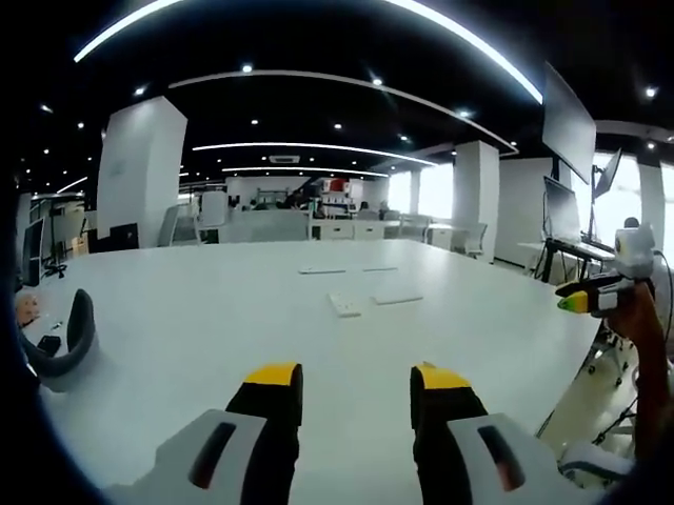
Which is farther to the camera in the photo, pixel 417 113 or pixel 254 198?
pixel 254 198

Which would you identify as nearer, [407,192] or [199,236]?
[199,236]

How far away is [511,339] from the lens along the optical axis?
0.274m

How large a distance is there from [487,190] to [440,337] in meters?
4.434

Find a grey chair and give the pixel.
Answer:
(81, 318)

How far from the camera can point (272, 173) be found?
530.4cm

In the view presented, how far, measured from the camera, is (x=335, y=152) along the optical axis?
524.1 centimetres

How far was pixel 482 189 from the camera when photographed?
361.9 centimetres

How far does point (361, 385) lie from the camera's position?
0.686 ft

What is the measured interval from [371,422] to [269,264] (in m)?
0.600

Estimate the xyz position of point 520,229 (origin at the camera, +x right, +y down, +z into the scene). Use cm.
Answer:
(418.0, -72.1, 432.5)

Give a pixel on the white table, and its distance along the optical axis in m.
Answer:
(211,326), 0.291 m

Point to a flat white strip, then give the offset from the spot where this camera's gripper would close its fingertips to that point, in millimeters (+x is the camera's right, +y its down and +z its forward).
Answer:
(397,299), offset (96, 31, 318)

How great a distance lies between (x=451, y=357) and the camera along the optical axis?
251mm

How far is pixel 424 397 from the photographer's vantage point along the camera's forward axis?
0.245 feet

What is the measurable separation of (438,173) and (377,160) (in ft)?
5.844

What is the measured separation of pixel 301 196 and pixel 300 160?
0.968 meters

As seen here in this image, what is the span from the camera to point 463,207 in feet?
13.552

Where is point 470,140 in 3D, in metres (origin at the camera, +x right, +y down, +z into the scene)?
(2.655, -2.655, 3.969)

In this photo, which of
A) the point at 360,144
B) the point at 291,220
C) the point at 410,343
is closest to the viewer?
the point at 410,343
